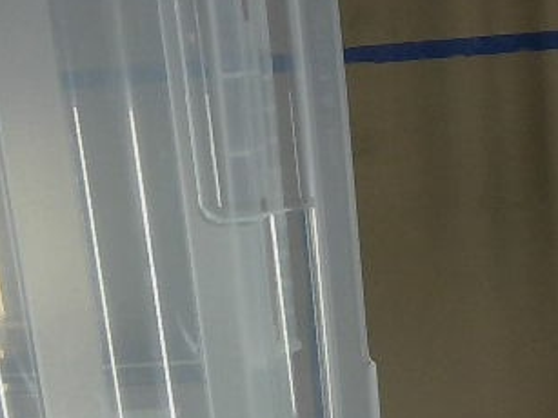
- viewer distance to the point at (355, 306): 30 cm.
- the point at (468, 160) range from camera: 47 cm.
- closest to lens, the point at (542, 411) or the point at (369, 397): The point at (369, 397).
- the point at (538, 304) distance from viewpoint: 48 cm.
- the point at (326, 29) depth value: 29 cm.
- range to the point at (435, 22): 45 cm.
